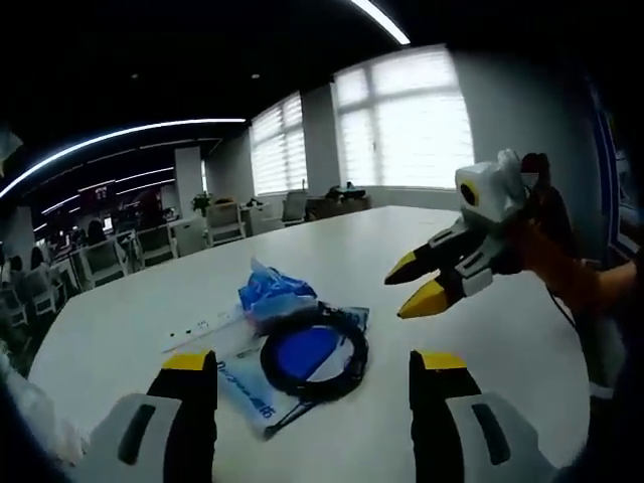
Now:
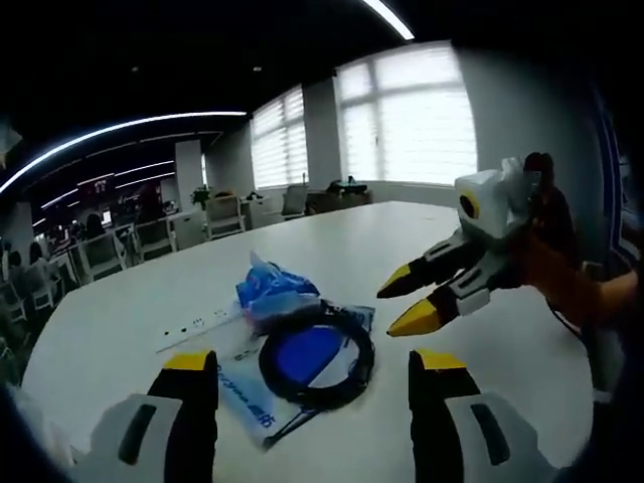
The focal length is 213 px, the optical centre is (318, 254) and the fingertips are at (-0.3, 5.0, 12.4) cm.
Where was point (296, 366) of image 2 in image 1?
[295, 363]
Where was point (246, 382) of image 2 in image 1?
[248, 378]
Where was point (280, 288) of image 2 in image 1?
[279, 290]
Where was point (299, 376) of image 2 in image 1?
[297, 372]
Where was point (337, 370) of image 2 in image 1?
[333, 366]
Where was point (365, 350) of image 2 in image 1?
[360, 347]
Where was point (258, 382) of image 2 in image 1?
[259, 377]
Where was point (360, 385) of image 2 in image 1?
[355, 379]
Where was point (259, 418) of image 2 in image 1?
[260, 409]
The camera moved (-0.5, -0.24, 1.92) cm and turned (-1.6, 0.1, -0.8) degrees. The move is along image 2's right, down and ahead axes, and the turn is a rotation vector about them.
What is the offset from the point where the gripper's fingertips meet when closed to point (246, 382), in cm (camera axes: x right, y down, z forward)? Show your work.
In image 1: (248, 378)
Lens distortion: too large to triangulate
Depth ≈ 17.9 cm
Right of the camera ≈ -7.4 cm
Down from the camera ≈ 13.1 cm
From the fingertips = (right, down, depth) − fingertips = (-7.4, 13.1, 17.9) − (-0.3, 5.0, 12.4) = (-7.1, 8.1, 5.5) cm
Between the fingers? no
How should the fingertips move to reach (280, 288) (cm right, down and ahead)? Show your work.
In image 1: (279, 290)
Lens distortion: small
Corrected for the turn = (279, 290) rotated by (1.6, -0.1, 0.8) degrees = (278, 283)
Shift in y = 283 − 288 = -5 px, too small to triangulate
Depth ≈ 27.6 cm
Right of the camera = (x − centre x) × depth ÷ focal length = (280 − 318) × 27.6 ÷ 213 = -4.9 cm
Down from the camera = (y − centre y) × depth ÷ focal length = (288 − 254) × 27.6 ÷ 213 = 4.4 cm
From the fingertips = (right, down, depth) − fingertips = (-4.9, 4.4, 27.6) − (-0.3, 5.0, 12.4) = (-4.6, -0.6, 15.2) cm
Between the fingers? no
